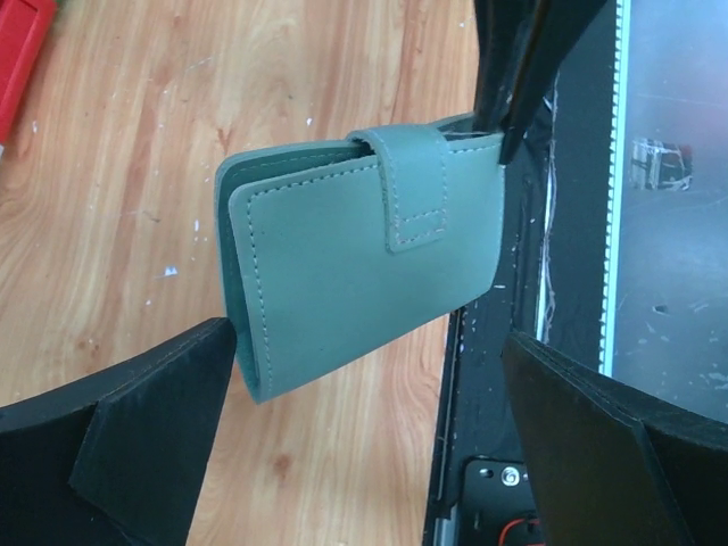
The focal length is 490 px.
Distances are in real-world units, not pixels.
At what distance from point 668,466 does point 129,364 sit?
10.3 cm

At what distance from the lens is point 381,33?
1.395 feet

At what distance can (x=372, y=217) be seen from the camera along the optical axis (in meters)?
0.132

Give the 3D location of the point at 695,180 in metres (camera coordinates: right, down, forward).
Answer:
(0.294, -0.082, 0.433)

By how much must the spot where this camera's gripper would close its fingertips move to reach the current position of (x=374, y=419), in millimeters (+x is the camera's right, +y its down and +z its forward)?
(10, 94, 232)

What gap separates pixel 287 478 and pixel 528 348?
29.5cm

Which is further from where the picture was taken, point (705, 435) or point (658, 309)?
point (658, 309)

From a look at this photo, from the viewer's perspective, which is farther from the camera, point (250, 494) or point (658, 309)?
point (658, 309)

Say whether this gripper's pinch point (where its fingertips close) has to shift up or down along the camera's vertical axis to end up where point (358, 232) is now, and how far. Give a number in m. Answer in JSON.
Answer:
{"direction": "up", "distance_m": 0.031}

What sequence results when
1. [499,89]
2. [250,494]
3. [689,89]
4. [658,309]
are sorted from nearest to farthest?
[499,89]
[250,494]
[658,309]
[689,89]

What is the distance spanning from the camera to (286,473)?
14.52 inches

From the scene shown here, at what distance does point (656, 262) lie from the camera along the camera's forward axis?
0.419 metres

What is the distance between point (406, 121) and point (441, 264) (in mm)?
289

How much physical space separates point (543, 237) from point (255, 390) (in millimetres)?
333

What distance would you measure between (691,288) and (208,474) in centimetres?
42.3

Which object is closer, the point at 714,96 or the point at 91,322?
the point at 91,322

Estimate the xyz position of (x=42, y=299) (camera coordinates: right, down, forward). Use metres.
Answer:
(-0.245, 0.020, 0.369)

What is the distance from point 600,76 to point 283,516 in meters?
0.454

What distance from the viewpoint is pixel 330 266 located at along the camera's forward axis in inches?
5.15

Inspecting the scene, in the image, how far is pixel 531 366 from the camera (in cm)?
12.3

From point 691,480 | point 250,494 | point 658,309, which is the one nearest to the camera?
point 691,480

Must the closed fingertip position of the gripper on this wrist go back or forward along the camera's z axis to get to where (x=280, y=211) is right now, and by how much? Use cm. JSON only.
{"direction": "back", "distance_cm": 3.2}

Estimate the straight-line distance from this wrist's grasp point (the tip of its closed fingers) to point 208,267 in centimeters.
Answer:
26.5

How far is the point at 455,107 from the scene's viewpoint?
42.3 cm

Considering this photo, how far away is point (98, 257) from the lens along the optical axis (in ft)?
1.237

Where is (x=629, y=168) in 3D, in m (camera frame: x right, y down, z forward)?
(0.232, -0.091, 0.428)

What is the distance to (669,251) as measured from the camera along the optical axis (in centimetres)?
42.1
